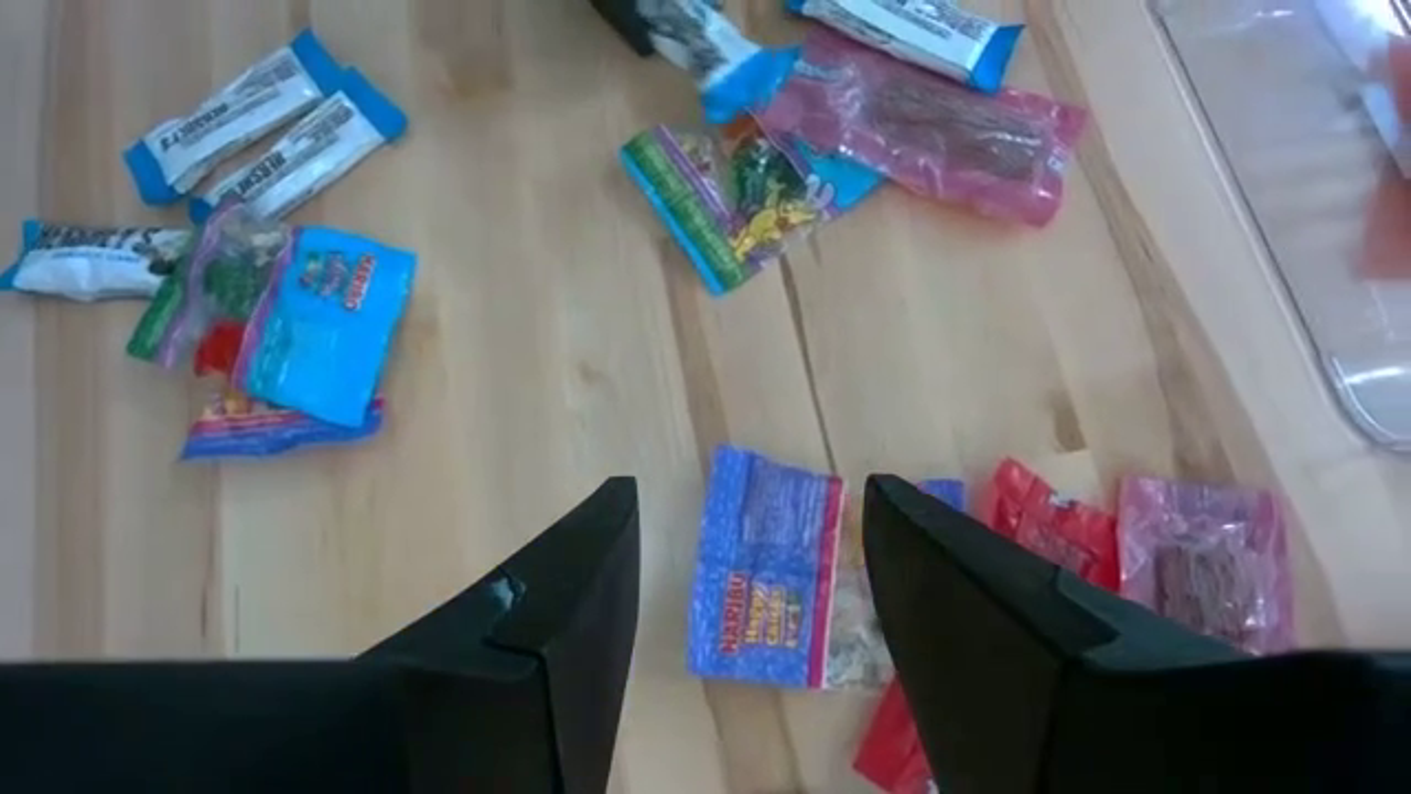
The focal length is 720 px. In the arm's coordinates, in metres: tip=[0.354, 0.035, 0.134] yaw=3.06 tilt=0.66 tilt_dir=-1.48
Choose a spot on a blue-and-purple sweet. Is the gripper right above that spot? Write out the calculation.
Blue-and-purple sweet: pixel (770, 561)
Where the gripper would land: (788, 566)
Offset right in the image: about -0.006 m
Offset up in the image: about 0.002 m
Image right, in the arm's axes = (cos(yaw), sin(yaw)) = (cos(3.06), sin(3.06)) = (-0.997, 0.082)
Image up, in the arm's axes = (-sin(yaw), cos(yaw)) = (-0.082, -0.997)
Move = offset right * image right + offset up * image up = -0.006 * (-0.997, 0.082) + 0.002 * (-0.082, -0.997) = (0.006, -0.002) m
Target = tip + move = (0.354, 0.035) + (0.006, -0.002) = (0.360, 0.033) m
Length of the move = sqrt(0.006^2 + (-0.002)^2) = 0.006 m
Lined up (within 0.02 m)? 0.006 < 0.02, so yes
